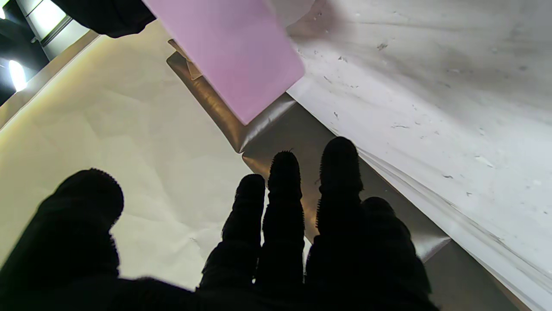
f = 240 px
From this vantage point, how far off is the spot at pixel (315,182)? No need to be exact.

approx. 19 in

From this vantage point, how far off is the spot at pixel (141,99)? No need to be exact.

approx. 26 in

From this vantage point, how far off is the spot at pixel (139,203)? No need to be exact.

approx. 22 in

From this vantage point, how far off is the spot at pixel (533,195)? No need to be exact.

approx. 6 in

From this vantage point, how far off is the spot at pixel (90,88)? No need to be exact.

approx. 28 in

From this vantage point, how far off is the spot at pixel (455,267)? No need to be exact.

approx. 15 in

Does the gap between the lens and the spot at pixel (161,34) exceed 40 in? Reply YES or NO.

NO

